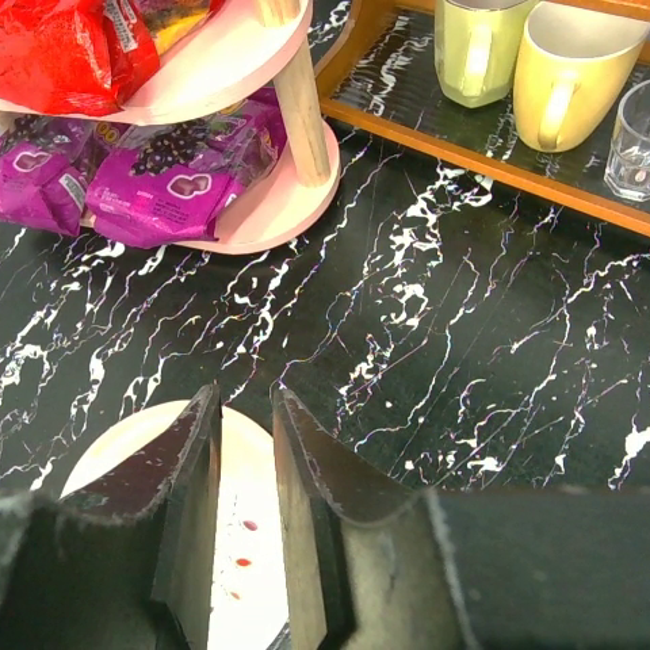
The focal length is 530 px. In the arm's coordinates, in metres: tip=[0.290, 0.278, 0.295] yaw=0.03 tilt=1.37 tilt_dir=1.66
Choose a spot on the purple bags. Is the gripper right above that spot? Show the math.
Purple bags: pixel (176, 178)
Spot straight below the gripper: (346, 530)
Offset right in the image ≈ -0.110 m
Offset up in the image ≈ 0.280 m
Image right, in the arm's axes = (cos(yaw), sin(yaw)) = (cos(0.03), sin(0.03)) = (1.000, 0.030)
Image up, in the arm's axes = (-sin(yaw), cos(yaw)) = (-0.030, 1.000)
Move = offset right × image right + offset up × image up = -0.110 × (1.000, 0.030) + 0.280 × (-0.030, 1.000) = (-0.118, 0.277) m
Target = tip + move = (0.290, 0.278) + (-0.118, 0.277) = (0.172, 0.555) m
Distance to move = √((-0.118)² + 0.277²) = 0.301 m
Lined up (within 0.02 m)? 0.301 ≥ 0.02, so no
